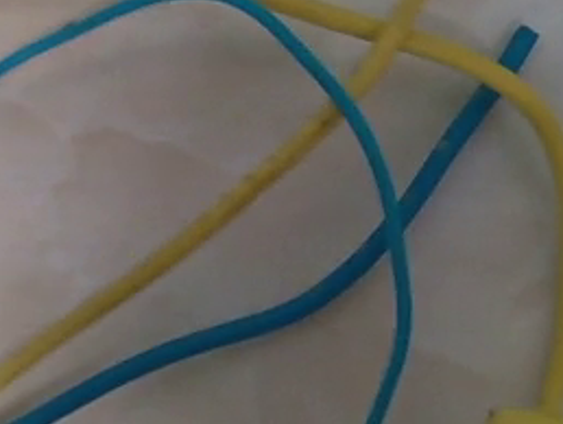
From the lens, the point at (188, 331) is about 0.123 m away.
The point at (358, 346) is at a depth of 0.121 m.
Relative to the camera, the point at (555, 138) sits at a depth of 0.116 m.
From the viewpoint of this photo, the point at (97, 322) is 0.125 m away.
